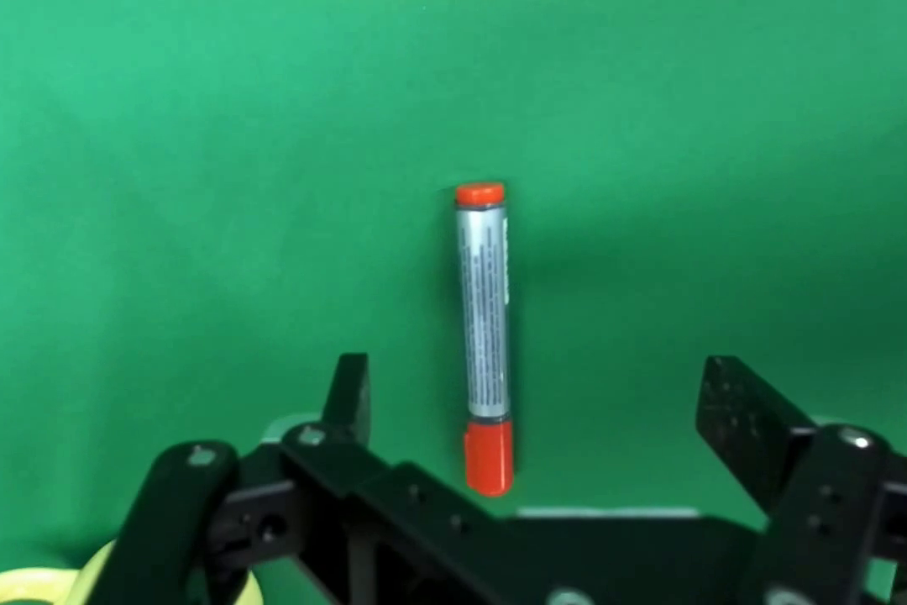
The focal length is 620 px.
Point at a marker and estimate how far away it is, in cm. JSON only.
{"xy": [481, 196], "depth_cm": 21.5}
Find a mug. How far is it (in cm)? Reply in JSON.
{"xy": [37, 578], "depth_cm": 26.4}
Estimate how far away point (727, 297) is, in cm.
24.0
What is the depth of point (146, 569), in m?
0.083
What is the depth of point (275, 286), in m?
0.243
